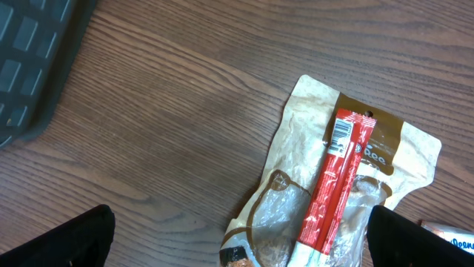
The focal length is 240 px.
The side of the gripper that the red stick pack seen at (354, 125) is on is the right.
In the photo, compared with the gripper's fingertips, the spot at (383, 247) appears lower.
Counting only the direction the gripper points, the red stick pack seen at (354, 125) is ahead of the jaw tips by 12.5 cm.
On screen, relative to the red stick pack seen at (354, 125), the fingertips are lower.
